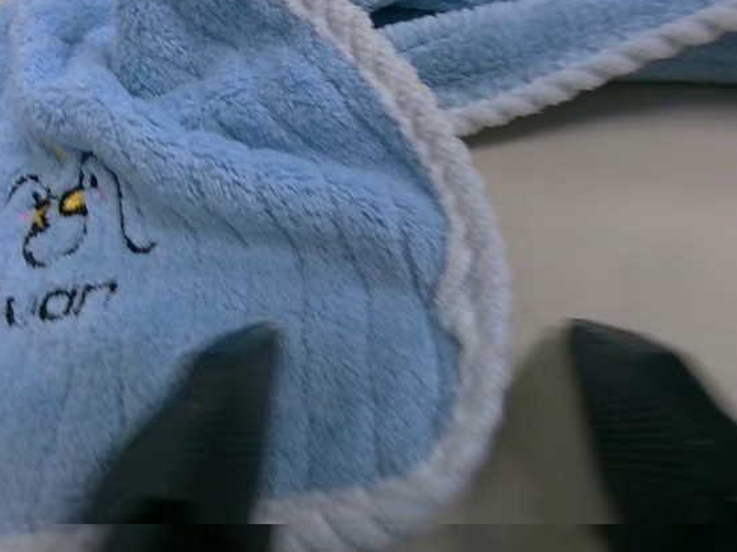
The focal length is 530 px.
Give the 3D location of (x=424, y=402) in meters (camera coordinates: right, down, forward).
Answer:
(0.010, 0.022, 0.091)

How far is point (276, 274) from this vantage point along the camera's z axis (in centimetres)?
10.9

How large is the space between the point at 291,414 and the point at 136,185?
0.063 metres

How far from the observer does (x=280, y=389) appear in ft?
0.313

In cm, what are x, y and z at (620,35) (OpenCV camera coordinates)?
(5.2, -5.0, 10.9)

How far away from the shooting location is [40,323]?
0.113 m

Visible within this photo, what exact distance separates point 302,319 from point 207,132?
4.6cm

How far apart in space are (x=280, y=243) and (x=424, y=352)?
38mm

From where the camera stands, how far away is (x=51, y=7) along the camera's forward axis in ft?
0.439

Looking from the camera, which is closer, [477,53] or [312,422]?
[312,422]

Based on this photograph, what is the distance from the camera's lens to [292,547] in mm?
82

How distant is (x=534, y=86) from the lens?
0.386 feet

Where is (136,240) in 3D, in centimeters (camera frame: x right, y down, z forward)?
(-5.3, -0.8, 12.0)

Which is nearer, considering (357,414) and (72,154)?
(357,414)

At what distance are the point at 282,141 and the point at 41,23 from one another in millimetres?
73

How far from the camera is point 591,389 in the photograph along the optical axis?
0.087 m

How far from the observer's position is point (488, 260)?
3.87 inches

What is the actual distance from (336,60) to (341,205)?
29 millimetres

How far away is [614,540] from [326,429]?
0.158ft

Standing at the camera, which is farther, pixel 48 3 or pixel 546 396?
pixel 48 3

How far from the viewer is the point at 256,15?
110mm
